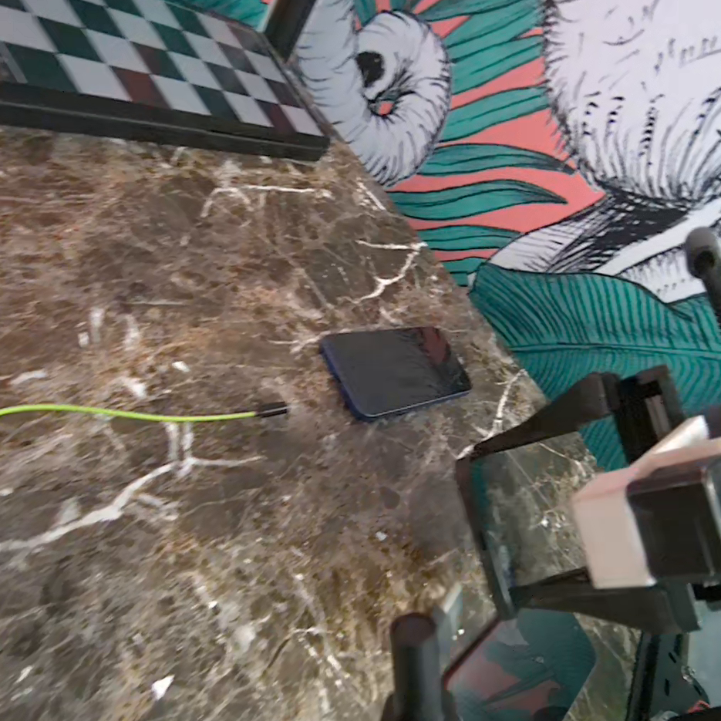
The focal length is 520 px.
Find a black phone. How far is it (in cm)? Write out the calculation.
Position in the image: (398, 371)
Edge pixels: (386, 329), (406, 411)
Size in pixels = √((406 − 386)² + (411 − 329)²) = 84 px
Real size ≈ 7.4 cm
Depth = focal length × real size / size in pixels = 520 × 7.4 / 84 = 45.8 cm
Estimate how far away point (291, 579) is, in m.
0.286
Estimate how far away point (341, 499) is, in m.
0.335
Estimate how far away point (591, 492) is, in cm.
17.4
